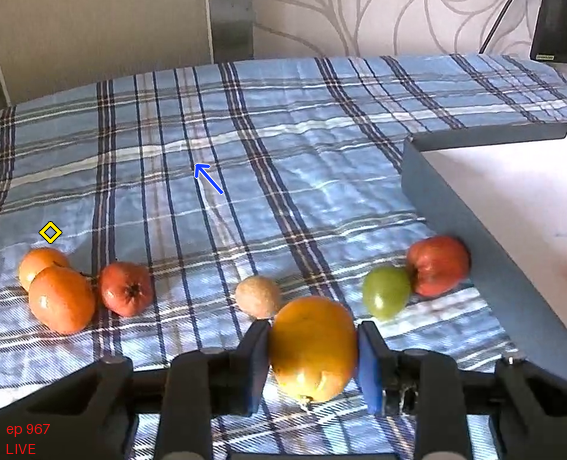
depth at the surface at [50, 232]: 29.5 cm
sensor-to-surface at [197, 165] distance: 35.0 cm
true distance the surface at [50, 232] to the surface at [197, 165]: 12.8 cm
